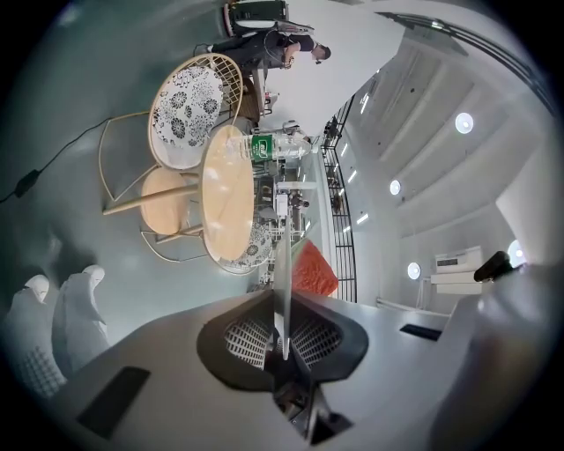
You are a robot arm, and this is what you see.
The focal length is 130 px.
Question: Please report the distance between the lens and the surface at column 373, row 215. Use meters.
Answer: 4.726 m

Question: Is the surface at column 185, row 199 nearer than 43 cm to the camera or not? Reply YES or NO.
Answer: NO

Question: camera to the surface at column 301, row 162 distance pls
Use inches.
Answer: 244.1 in

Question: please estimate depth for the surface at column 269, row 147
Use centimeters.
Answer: 40.6 cm

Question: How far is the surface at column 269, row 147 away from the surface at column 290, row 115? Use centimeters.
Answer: 392.0 cm

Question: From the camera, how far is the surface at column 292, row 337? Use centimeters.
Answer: 8.9 cm

